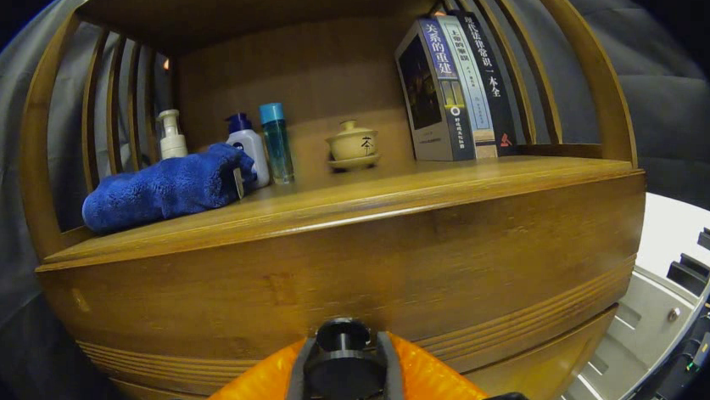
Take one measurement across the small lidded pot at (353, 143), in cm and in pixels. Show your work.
Actual size ~ 7.6 cm
Edge pixels: (328, 147), (377, 142)
Size in the image = sqrt((377 - 328)**2 + (147 - 142)**2) = 49 px
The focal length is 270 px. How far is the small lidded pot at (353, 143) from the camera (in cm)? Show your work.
Distance from the camera = focal length * actual size / size in the image = 270 * 7.6 / 49 = 41.9 cm
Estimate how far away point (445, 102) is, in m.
0.294
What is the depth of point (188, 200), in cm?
21.5
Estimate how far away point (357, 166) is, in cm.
40.8
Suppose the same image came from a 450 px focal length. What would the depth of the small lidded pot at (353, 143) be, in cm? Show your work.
Distance from the camera = focal length * actual size / size in the image = 450 * 7.6 / 49 = 69.8 cm
